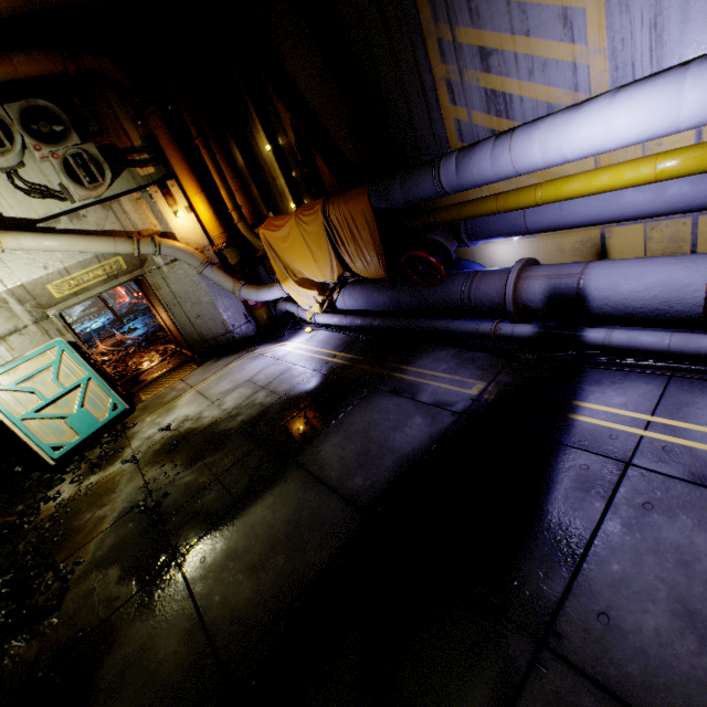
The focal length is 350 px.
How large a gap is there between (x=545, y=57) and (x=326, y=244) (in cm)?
412

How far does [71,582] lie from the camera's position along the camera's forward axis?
392cm

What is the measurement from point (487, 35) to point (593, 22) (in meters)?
1.18

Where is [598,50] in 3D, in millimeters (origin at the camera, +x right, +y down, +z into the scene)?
(2593, -3213, 3746)

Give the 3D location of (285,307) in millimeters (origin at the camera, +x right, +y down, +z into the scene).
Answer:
(-1700, -1147, 8844)

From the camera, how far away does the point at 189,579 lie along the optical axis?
335 centimetres

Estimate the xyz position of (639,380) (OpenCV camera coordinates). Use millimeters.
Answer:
(2741, 260, 3393)

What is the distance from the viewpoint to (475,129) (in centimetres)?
504

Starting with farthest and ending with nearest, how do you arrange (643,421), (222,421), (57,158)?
(57,158) > (222,421) > (643,421)

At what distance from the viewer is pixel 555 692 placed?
185 cm

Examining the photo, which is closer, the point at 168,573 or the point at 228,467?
the point at 168,573

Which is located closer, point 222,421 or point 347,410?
point 347,410

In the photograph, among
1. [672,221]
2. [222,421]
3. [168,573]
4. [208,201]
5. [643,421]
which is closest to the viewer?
[643,421]

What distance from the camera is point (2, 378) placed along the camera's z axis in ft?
21.1

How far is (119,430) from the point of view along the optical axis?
7219mm

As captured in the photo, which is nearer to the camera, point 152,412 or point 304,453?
point 304,453

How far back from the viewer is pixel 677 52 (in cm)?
338

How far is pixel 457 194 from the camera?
5.77 metres

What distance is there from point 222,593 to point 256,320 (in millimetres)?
7418

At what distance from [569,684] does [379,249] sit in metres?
5.35

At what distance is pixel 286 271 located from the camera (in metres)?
8.02

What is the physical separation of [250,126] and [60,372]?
22.9 ft

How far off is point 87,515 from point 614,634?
6.03 meters
